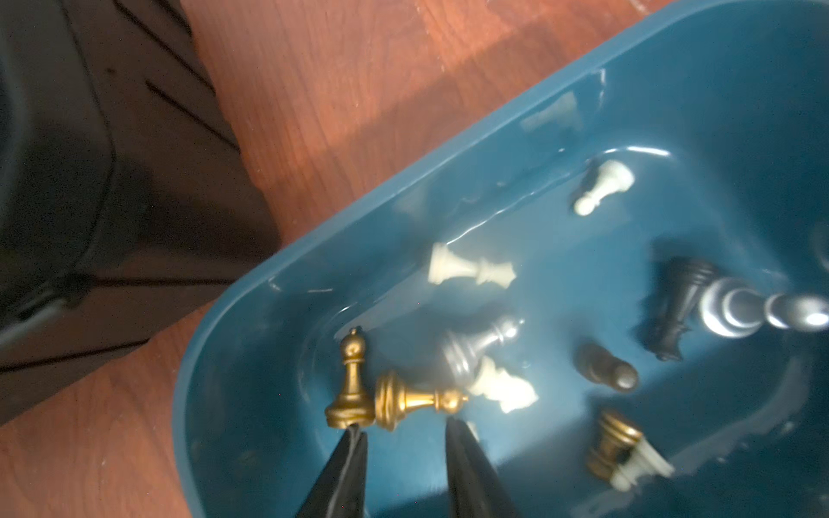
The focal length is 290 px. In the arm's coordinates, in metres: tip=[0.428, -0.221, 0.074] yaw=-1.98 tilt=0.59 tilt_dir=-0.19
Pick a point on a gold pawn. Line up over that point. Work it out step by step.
Gold pawn: pixel (417, 400)
Going straight down, the gripper lands at: (425, 378)
Error right in the image: about -0.003 m
Error up in the image: about -0.006 m
Image right, in the arm's axes = (cos(yaw), sin(yaw)) = (cos(-1.98), sin(-1.98)) = (-0.398, -0.917)
Image up, in the arm's axes = (-sin(yaw), cos(yaw)) = (0.917, -0.398)
Move = error right * image right + error up * image up = -0.003 * (-0.398, -0.917) + (-0.006) * (0.917, -0.398) = (-0.004, 0.005) m
Target = tip + move = (0.428, -0.221) + (-0.004, 0.005) = (0.424, -0.216) m
Length of the move = sqrt((-0.004)^2 + 0.005^2) = 0.006 m
Lined up before moving (within 0.02 m)? 0.006 < 0.02, so yes
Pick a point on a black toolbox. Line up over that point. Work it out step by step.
Black toolbox: pixel (68, 180)
Going straight down, the gripper lands at: (425, 378)
Error right in the image: about -0.066 m
Error up in the image: about 0.063 m
Image right, in the arm's axes = (cos(yaw), sin(yaw)) = (cos(-1.98), sin(-1.98)) = (-0.398, -0.917)
Image up, in the arm's axes = (-sin(yaw), cos(yaw)) = (0.917, -0.398)
Move = error right * image right + error up * image up = -0.066 * (-0.398, -0.917) + 0.063 * (0.917, -0.398) = (0.084, 0.035) m
Target = tip + move = (0.428, -0.221) + (0.084, 0.035) = (0.512, -0.186) m
Length of the move = sqrt(0.084^2 + 0.035^2) = 0.091 m
Lined up before moving (within 0.02 m)? 0.091 >= 0.02, so no
